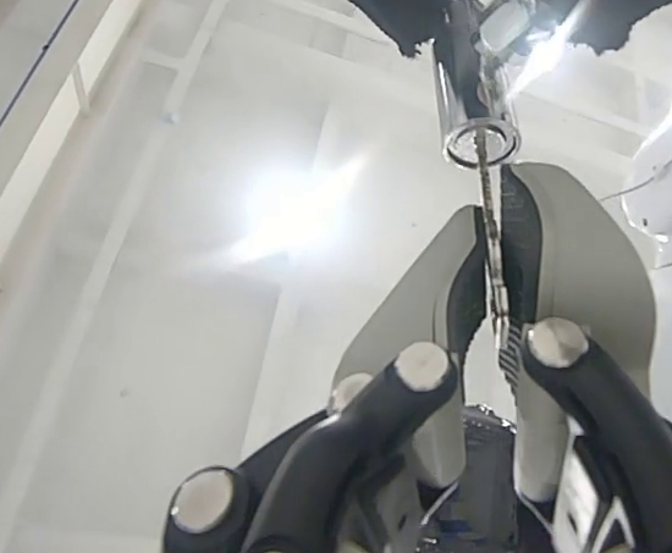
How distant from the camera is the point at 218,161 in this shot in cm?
384.0

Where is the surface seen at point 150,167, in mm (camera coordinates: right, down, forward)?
(-1122, -678, 3834)

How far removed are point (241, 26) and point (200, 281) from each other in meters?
1.724

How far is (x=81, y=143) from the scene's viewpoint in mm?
3798

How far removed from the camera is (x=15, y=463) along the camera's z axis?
360.5cm

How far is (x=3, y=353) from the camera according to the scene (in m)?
3.738

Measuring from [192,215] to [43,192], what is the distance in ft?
2.782

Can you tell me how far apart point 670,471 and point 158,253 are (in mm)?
3855

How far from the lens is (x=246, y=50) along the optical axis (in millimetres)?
3945

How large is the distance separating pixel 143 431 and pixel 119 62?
225.7cm

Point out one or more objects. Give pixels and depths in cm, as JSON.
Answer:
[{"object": "thin metal key", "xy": [495, 277], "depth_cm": 11.4}]

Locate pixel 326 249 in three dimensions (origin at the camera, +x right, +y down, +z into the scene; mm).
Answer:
(-44, -170, 3699)

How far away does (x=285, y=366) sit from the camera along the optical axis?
360.0 cm

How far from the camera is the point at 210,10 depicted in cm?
395.9

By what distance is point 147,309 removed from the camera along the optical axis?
12.189 ft

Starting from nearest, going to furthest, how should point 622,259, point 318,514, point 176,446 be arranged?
point 318,514 < point 622,259 < point 176,446

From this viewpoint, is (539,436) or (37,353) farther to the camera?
(37,353)

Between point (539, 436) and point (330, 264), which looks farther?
point (330, 264)
